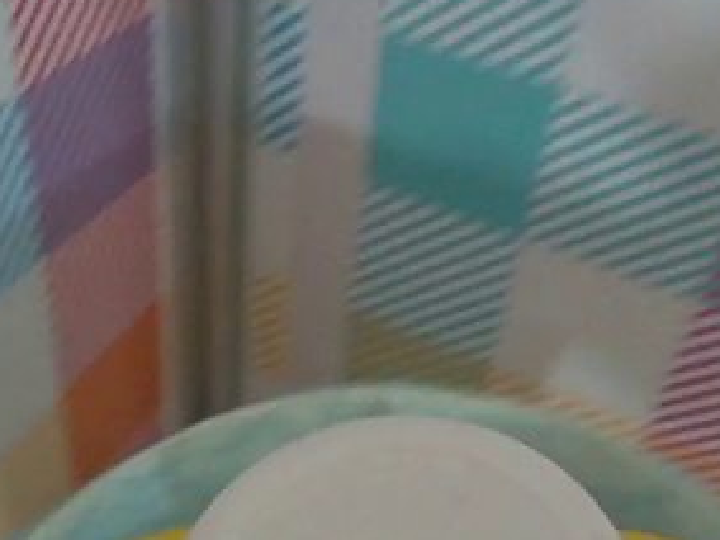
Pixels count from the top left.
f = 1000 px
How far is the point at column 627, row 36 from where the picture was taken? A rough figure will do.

Approx. 403 mm

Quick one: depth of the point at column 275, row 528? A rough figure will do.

Approx. 70 mm

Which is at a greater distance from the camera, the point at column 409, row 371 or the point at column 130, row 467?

The point at column 409, row 371

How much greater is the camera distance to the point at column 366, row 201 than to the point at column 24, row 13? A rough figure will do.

Approx. 144 mm

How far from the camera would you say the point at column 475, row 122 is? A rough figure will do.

Approx. 462 mm

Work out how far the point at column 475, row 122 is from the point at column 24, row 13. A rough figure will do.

Approx. 202 mm

